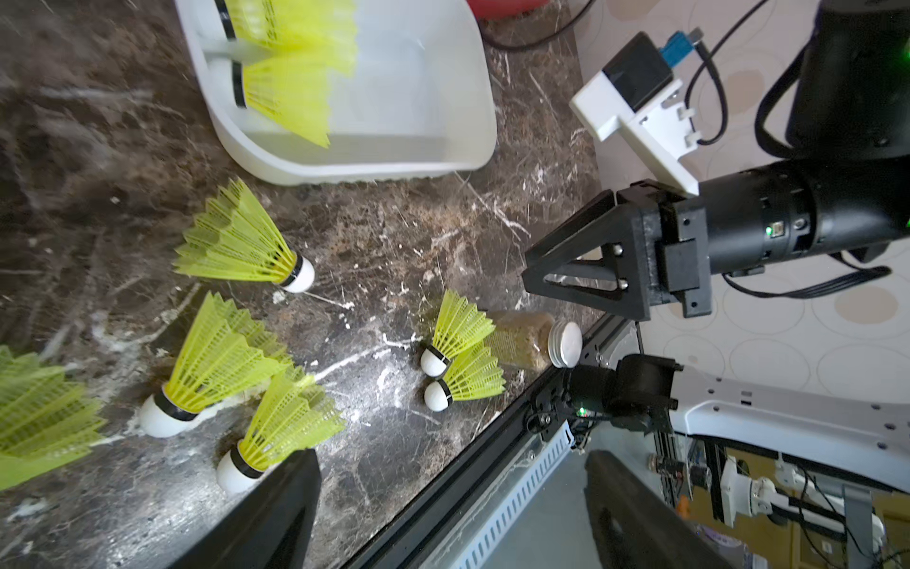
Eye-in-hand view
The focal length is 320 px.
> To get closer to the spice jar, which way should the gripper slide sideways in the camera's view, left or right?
right
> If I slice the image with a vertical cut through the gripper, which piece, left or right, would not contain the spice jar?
left
